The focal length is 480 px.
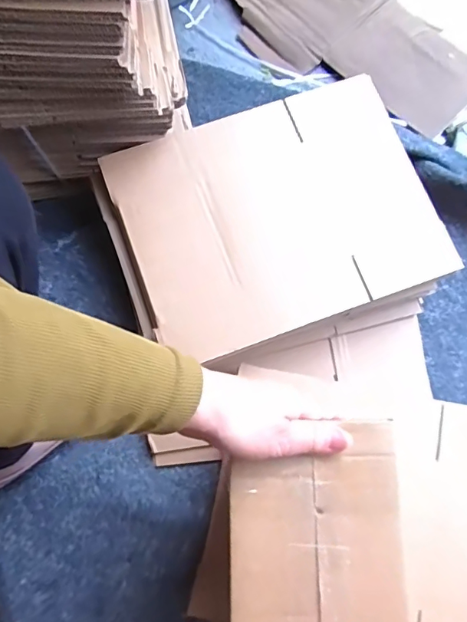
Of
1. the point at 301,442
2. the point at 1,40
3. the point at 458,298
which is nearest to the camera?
the point at 301,442

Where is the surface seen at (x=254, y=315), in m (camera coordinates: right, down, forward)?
(0.026, 0.006, 0.590)

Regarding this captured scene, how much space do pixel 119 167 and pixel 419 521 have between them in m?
0.57

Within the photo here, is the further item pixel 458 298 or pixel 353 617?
pixel 458 298

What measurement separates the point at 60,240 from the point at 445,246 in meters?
0.52

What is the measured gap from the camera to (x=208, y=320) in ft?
1.90

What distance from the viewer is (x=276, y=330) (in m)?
0.58

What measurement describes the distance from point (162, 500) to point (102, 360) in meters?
0.39

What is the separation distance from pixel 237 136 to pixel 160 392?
436 mm

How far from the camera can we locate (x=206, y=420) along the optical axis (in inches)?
13.00

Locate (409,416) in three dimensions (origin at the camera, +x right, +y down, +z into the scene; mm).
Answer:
(221, 132, 608)

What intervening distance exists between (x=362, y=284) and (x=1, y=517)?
53.5 centimetres

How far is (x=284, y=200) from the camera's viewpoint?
627mm

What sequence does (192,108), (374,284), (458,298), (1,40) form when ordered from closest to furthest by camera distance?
(1,40) → (374,284) → (458,298) → (192,108)

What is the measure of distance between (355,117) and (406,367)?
33.4 centimetres

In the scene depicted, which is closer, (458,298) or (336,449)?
(336,449)

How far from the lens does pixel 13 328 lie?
0.26 m

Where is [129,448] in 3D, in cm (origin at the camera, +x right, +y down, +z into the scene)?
(-13.7, 18.2, 63.8)

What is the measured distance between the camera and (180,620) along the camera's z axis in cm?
57.1

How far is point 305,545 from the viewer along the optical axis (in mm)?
351

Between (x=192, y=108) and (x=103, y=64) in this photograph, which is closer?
(x=103, y=64)

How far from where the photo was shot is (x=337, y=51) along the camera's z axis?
31.34 inches

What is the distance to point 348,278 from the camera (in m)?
0.60
